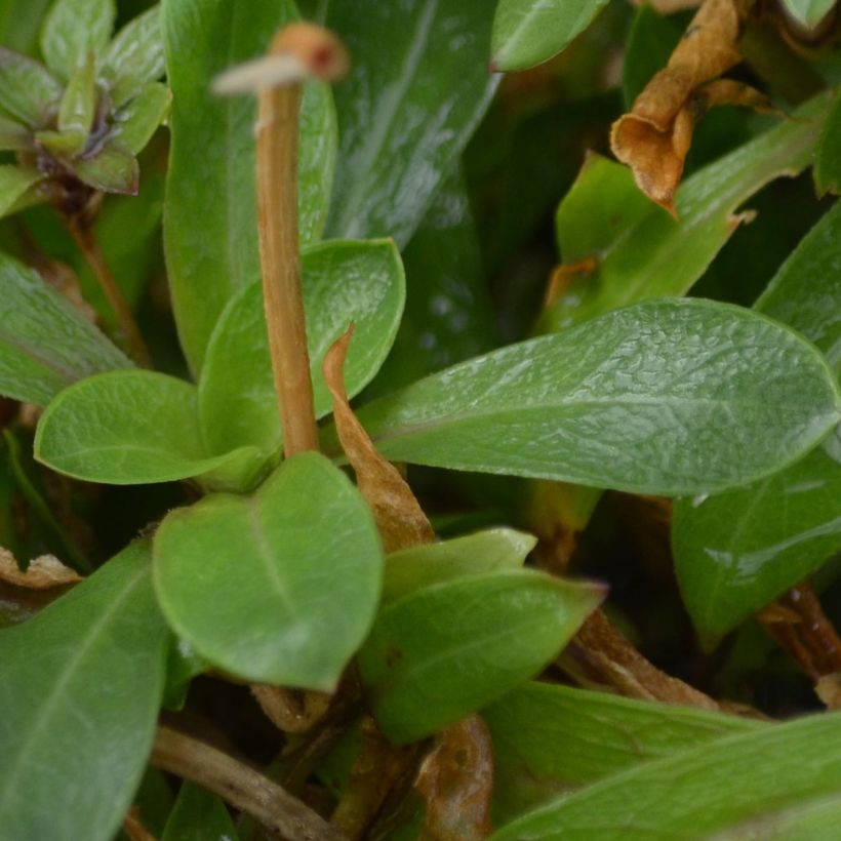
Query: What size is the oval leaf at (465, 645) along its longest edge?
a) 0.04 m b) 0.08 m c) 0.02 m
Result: c) 0.02 m
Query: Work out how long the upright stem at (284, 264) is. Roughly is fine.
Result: 0.03 m
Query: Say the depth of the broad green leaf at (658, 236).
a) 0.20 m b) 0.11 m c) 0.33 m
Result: a) 0.20 m
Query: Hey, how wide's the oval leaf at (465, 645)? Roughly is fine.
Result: 0.01 m
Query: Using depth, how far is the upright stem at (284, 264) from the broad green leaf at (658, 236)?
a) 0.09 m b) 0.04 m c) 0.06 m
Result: c) 0.06 m
